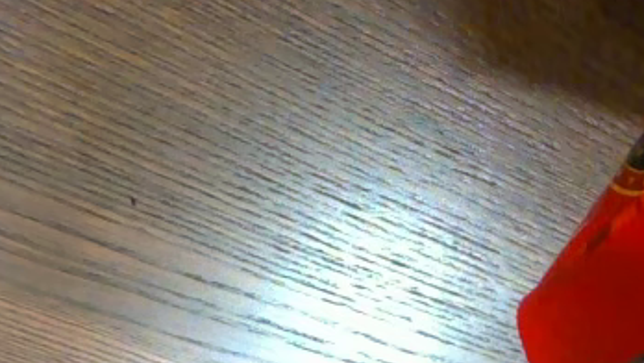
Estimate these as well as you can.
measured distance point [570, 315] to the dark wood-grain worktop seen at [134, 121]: 8 cm.
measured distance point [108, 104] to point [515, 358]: 12 cm.
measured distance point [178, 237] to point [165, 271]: 1 cm.
